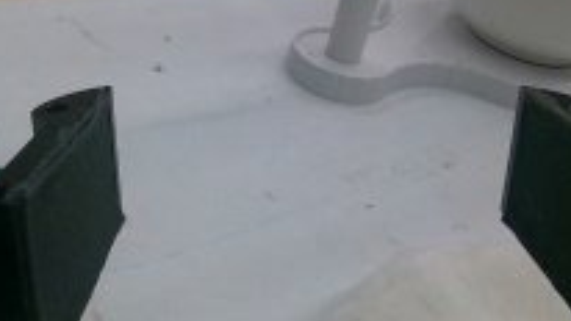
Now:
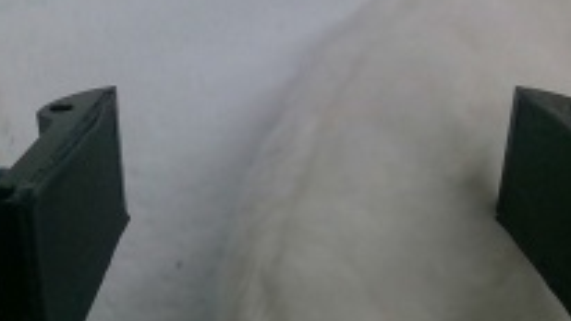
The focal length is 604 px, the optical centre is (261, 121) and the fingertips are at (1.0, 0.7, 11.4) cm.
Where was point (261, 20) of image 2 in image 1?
[289, 287]
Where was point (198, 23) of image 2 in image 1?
[244, 287]
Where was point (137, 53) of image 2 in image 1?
[201, 308]
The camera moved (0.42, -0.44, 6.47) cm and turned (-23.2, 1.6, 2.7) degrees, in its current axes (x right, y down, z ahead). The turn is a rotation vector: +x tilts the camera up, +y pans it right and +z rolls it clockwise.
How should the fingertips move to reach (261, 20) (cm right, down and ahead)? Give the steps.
Same point in image 1: (289, 287)
Lens distortion: small, but there's too little parallax to triangulate reliably
Depth ≈ 14.9 cm
Right of the camera = (x − centre x) × depth ÷ focal length = (261 − 261) × 14.9 ÷ 604 = 0.0 cm
Down from the camera = (y − centre y) × depth ÷ focal length = (20 − 121) × 14.9 ÷ 604 = -2.5 cm
Offset = (right, down, depth) − fingertips = (0.0, -2.5, 14.9) − (1.0, 0.7, 11.4) = (-1.0, -3.2, 3.5) cm
Between the fingers? no
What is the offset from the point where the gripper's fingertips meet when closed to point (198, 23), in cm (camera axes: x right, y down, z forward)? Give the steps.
Same point in image 1: (244, 287)
Lens distortion: small
Without the rotation = (244, 287) rotated by (23.2, -1.6, -2.7) degrees = (229, 39)
Parallax in x = 229 − 198 = 31 px
Pixels from centre = 229 − 261 = -32 px
Depth = (focal length × move right − pixels from centre × move ahead) ÷ parallax = (604 × 0.42 − (-32) × 6.47) ÷ 31 = (253.68 − (-207.04)) ÷ 31 = 460.72 ÷ 31 = 14.9 cm
Right of the camera = (x − centre x) × depth ÷ focal length = (198 − 261) × 14.9 ÷ 604 = -1.6 cm
Down from the camera = (y − centre y) × depth ÷ focal length = (23 − 121) × 14.9 ÷ 604 = -2.4 cm
Offset = (right, down, depth) − fingertips = (-1.6, -2.4, 14.9) − (1.0, 0.7, 11.4) = (-2.6, -3.1, 3.5) cm
Between the fingers? no
